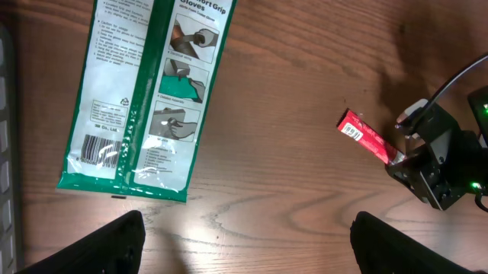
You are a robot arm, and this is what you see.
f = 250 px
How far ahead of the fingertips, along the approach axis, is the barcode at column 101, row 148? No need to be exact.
Approximately 16 centimeters.
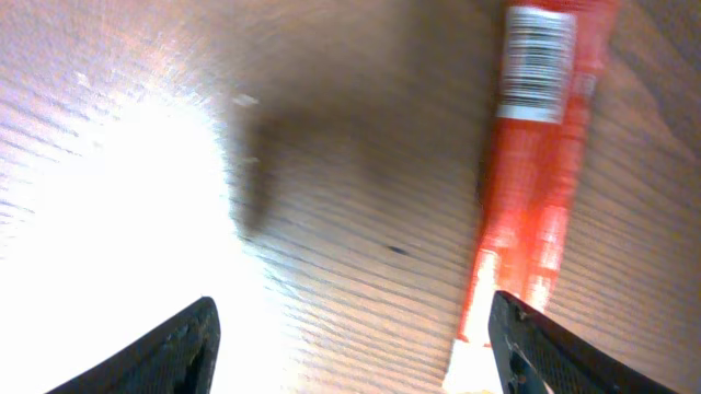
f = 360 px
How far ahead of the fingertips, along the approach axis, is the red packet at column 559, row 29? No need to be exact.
Approximately 5 centimeters.
